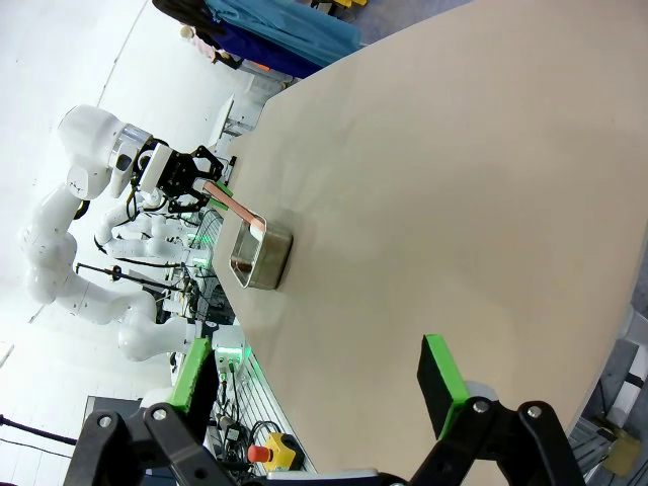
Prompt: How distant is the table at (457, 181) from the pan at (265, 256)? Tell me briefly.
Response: Looks like 14 in.

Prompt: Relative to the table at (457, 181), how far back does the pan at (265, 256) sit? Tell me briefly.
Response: Looks like 11 in.

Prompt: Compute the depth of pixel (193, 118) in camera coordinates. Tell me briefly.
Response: 187 in from the camera.

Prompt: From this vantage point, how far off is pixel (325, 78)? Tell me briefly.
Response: Close to 28 in.

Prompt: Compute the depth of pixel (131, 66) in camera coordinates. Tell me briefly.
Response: Roughly 162 in.

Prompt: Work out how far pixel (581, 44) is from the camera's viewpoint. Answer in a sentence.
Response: It's roughly 9 in from the lens.

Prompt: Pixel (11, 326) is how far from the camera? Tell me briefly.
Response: Close to 129 in.

